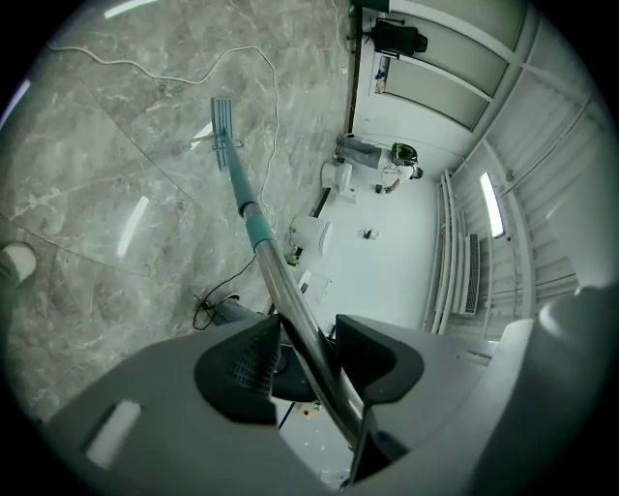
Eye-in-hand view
The segment joining the metal pole seen at x=291, y=300 and point x=383, y=295 has a length of 2.57 metres.
The z-distance from the camera to the metal pole seen at x=291, y=300 is 0.11 metres.
Measured from the camera, point x=383, y=295 sits behind point x=261, y=300 by 0.40 metres.
Point x=223, y=244 sits 0.88 metres from the camera.
The depth of point x=267, y=302 is 2.04 metres.
